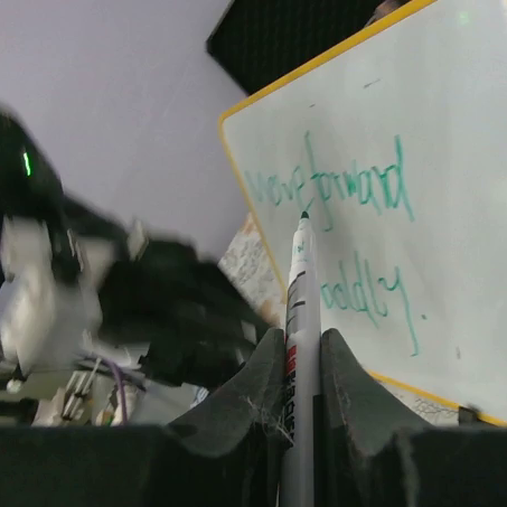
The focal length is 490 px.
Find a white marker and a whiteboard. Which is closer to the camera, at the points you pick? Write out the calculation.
White marker: pixel (303, 325), depth ≈ 13.5 cm
Whiteboard: pixel (395, 142), depth ≈ 30.1 cm
Comparison: 13.5 < 30.1
Answer: white marker
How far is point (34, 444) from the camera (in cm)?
3.3
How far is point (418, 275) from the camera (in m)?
0.34
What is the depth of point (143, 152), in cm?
87.2
